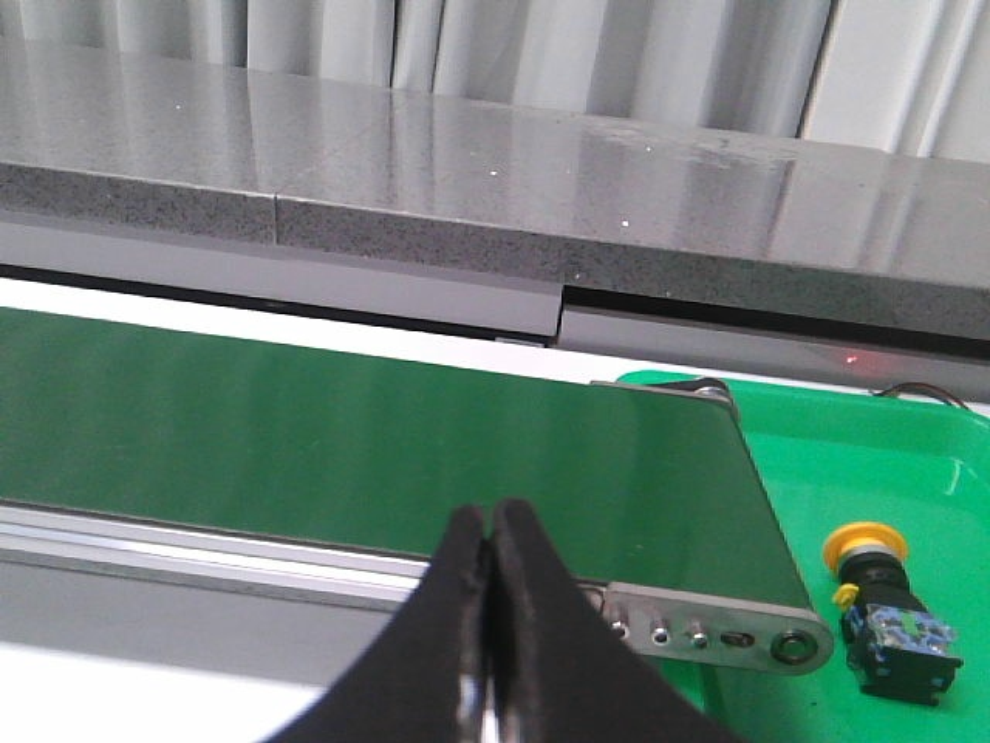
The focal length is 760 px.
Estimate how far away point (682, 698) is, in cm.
6.3
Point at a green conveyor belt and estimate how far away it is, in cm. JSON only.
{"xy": [373, 441], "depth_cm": 34.0}
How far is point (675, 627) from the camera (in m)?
0.270
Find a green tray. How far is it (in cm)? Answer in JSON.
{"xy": [805, 466], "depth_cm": 48.8}
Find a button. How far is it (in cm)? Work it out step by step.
Location: (882, 595)
Opposite edges: (865, 522), (915, 702)
Span in the image = sqrt((915 - 865)**2 + (702 - 522)**2) = 187 px
Real span ~ 8.4 cm
Depth = focal length * real span / span in the image = 760 * 8.4 / 187 = 34.1 cm
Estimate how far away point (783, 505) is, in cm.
44.9
